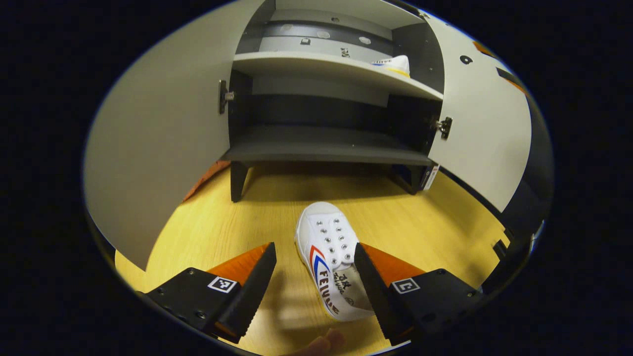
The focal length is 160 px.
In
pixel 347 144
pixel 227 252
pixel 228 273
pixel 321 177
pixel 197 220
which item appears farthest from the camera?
pixel 321 177

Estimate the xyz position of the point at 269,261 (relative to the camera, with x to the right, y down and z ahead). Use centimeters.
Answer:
(-4.3, 8.6, 12.5)

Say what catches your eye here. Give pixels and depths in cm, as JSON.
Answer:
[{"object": "shoe cabinet", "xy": [321, 143], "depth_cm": 32.0}, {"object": "wooden floor", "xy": [237, 222], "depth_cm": 25.5}]

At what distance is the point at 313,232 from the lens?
0.656 feet

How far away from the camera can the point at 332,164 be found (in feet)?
1.678

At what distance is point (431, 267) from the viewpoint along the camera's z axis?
183mm

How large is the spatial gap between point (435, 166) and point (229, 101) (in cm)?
57.6

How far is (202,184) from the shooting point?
0.340m

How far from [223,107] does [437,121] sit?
451 mm

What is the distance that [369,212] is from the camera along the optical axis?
31.8cm

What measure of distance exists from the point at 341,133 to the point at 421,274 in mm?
424

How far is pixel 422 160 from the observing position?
12.22 inches

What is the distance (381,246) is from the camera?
23.6 centimetres

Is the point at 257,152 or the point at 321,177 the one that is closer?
the point at 257,152

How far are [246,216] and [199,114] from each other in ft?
0.714

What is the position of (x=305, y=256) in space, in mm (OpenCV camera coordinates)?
(-14, 108, 176)

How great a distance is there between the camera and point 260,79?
0.388m

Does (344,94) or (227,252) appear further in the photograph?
(344,94)
